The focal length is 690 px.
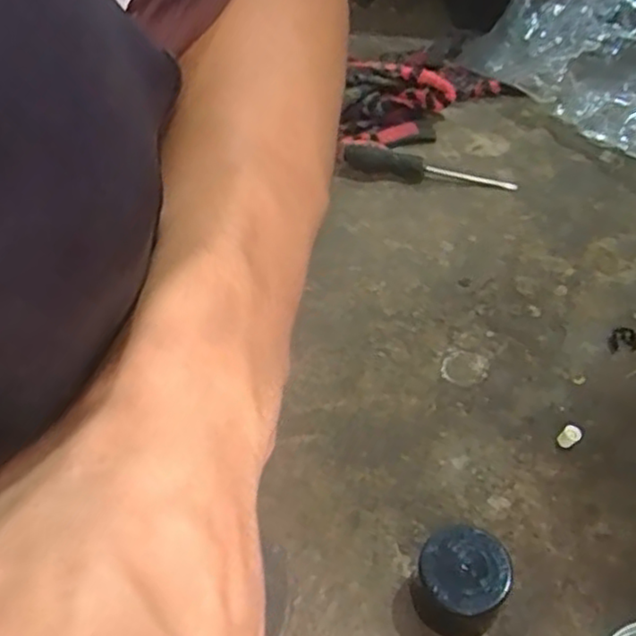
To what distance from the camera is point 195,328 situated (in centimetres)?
19.1

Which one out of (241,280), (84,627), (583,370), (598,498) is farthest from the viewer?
(583,370)

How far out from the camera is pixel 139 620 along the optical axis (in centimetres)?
13.6

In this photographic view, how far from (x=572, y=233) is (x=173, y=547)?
626 mm

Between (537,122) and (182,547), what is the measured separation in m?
0.774

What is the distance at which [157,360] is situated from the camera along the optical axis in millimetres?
180

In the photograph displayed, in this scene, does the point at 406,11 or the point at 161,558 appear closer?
the point at 161,558

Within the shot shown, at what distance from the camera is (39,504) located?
5.86 inches

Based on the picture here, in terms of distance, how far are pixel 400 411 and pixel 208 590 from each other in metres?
0.419

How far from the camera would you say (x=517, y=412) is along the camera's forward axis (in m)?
0.551

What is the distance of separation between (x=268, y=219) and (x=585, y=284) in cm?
49.6

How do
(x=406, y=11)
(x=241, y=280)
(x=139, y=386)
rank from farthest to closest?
(x=406, y=11), (x=241, y=280), (x=139, y=386)

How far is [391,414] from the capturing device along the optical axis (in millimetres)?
559

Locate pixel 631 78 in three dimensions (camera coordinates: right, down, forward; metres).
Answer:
(0.377, -0.286, 0.840)

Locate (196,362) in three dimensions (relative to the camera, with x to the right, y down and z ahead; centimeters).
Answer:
(-3.2, 1.2, 18.5)

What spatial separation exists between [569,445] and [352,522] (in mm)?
182

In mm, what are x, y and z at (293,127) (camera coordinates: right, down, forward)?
(-8, -66, 251)

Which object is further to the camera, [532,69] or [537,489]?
[532,69]

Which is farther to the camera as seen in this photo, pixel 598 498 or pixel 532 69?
pixel 532 69

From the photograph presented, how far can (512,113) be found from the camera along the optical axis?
32.92 inches

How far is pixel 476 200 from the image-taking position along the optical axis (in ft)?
2.419

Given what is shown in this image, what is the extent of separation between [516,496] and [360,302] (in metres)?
0.230

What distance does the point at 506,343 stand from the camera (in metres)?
0.602
